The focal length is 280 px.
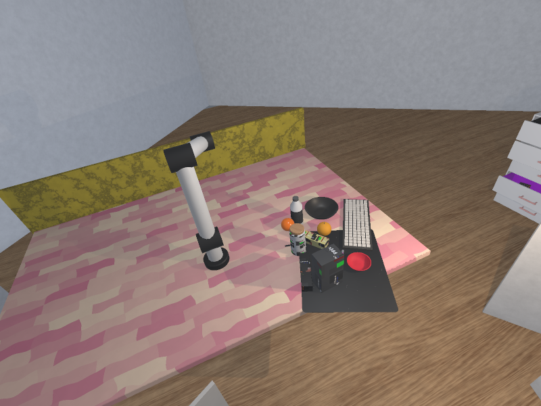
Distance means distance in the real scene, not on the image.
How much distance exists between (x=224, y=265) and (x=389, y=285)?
27.56 inches

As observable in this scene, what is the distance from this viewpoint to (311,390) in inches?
56.75

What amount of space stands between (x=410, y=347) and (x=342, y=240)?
0.810 m

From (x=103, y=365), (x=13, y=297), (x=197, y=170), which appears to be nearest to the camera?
(x=103, y=365)

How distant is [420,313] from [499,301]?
16.01 inches

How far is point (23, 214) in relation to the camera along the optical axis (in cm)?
156.7

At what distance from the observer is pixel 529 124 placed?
1.877 meters

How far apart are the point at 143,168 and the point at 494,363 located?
2.218m

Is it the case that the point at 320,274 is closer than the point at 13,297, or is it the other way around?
the point at 320,274

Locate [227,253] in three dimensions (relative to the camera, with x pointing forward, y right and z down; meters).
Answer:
(1.286, -0.199, 0.233)

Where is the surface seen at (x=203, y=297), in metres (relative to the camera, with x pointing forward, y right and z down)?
(1.154, -0.277, 0.392)

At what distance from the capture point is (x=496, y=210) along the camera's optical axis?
229.3 cm

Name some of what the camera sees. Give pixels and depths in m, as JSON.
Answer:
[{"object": "keyboard", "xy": [356, 225], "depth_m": 1.357}, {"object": "jar", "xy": [297, 239], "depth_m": 1.193}, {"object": "bottle", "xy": [296, 210], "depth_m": 1.354}, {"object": "bowl", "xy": [358, 261], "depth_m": 1.200}]

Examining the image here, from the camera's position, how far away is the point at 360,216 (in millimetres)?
1405

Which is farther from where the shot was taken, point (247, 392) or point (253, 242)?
point (247, 392)

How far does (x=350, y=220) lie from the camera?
1383 mm

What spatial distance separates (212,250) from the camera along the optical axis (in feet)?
3.973

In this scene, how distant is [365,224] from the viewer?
4.439 feet
